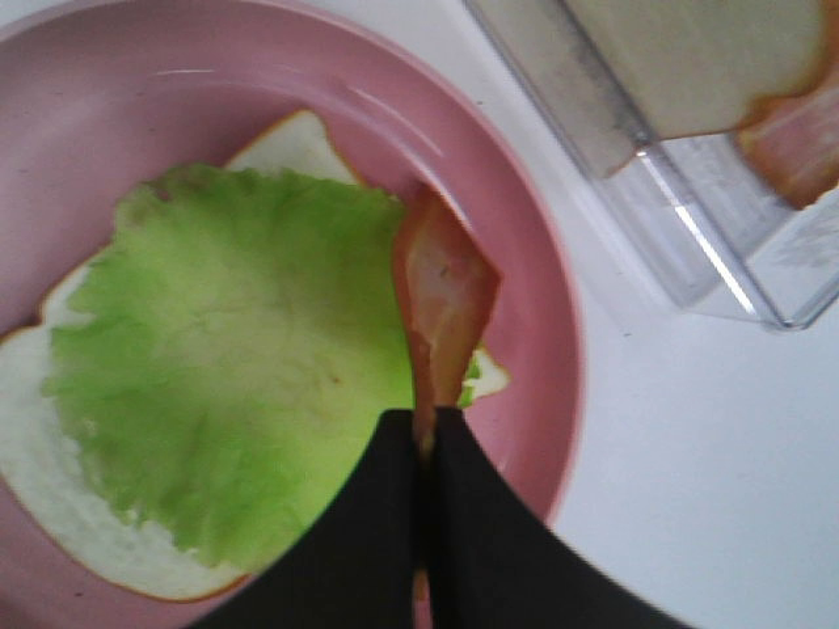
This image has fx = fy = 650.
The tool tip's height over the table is 10.2 cm.
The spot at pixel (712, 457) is 0.0 cm above the table.
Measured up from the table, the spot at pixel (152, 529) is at 2.6 cm.
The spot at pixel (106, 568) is 2.4 cm above the table.
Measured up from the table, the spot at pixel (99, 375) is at 2.9 cm.
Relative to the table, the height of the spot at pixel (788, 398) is 0.0 cm.
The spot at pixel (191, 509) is 3.0 cm above the table.
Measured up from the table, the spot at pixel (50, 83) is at 1.9 cm.
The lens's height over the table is 22.0 cm.
